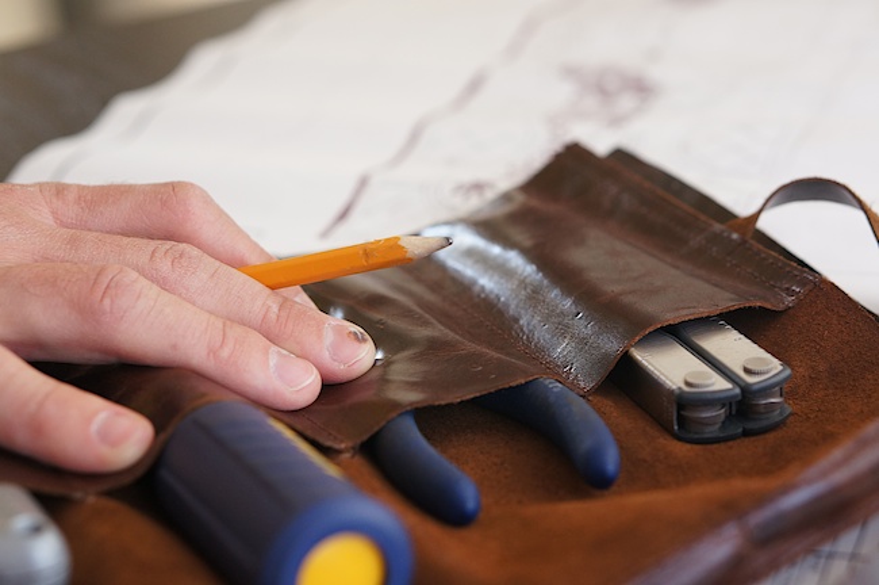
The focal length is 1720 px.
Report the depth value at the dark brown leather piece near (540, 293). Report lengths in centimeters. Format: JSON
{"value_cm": 47.6}

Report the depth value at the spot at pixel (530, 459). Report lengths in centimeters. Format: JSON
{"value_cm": 41.5}

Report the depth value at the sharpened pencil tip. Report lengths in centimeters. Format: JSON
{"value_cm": 45.7}

